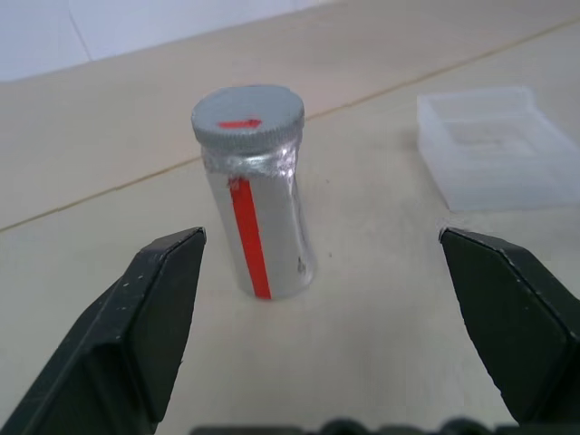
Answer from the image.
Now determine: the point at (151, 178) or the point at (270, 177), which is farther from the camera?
the point at (151, 178)
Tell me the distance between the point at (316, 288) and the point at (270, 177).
0.081 m
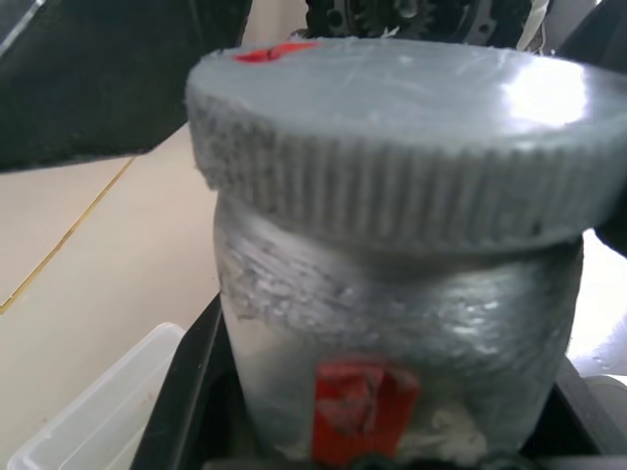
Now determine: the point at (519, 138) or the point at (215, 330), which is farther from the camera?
the point at (215, 330)
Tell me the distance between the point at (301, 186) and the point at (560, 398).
0.054 m
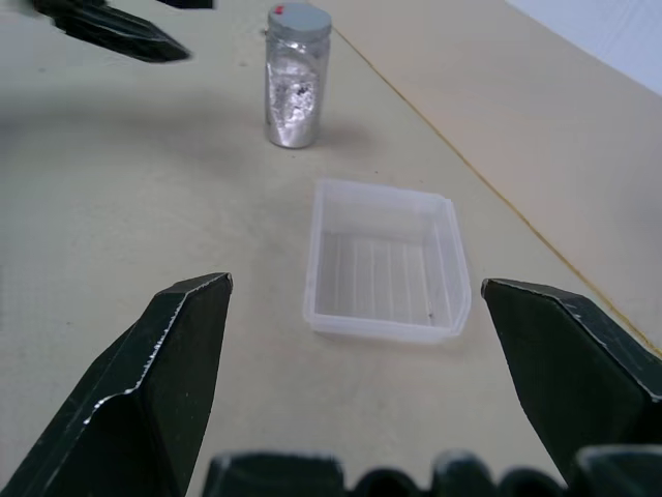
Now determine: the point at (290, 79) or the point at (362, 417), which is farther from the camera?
the point at (290, 79)
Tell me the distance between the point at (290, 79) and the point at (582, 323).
0.307 m
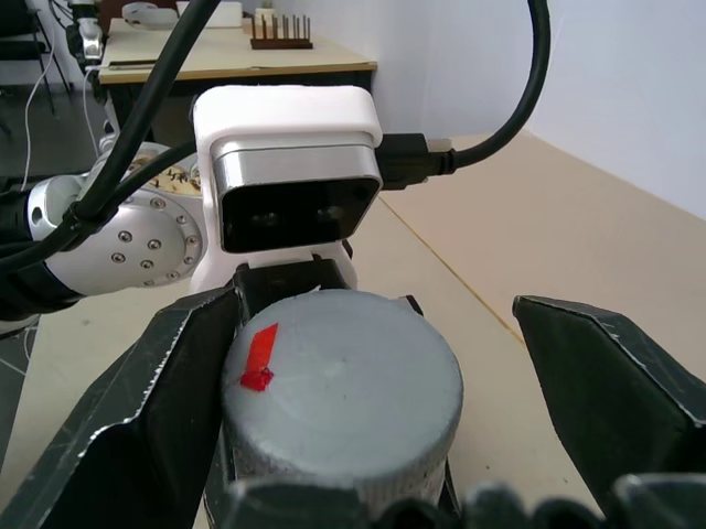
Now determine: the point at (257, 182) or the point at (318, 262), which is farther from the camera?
the point at (318, 262)
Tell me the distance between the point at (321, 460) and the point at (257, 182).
0.066 m
